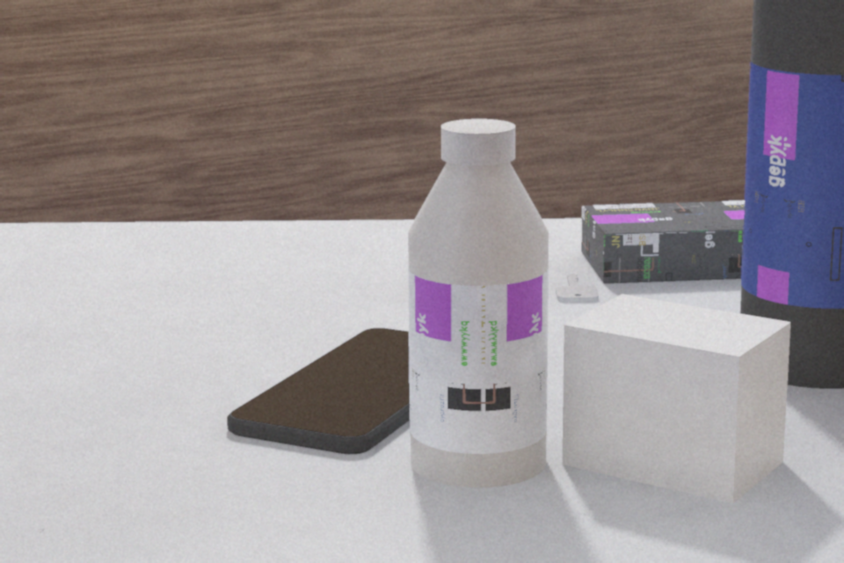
Prompt: So is the bottle @ [478, 317] further from the camera than 150 cm, would you say? (yes/no)
Response: No

Prompt: closer one? the phone @ [336, 398] / the key @ [576, 291]
Response: The phone

Prompt: What distance separates the box @ [664, 241] from the camera, in centimetres?
Response: 100.0 cm

Prompt: What's the depth of the spot at [302, 421] in this frame, in centimetres?
Response: 77.0 cm

Prompt: checking depth order, the spot at [279, 469] or the spot at [32, 324] nearer the camera?
Response: The spot at [279, 469]

Prompt: Based on this photo, what's the distance between the key @ [576, 291] and the phone @ [336, 398], in centimetres?
Response: 22.4 cm

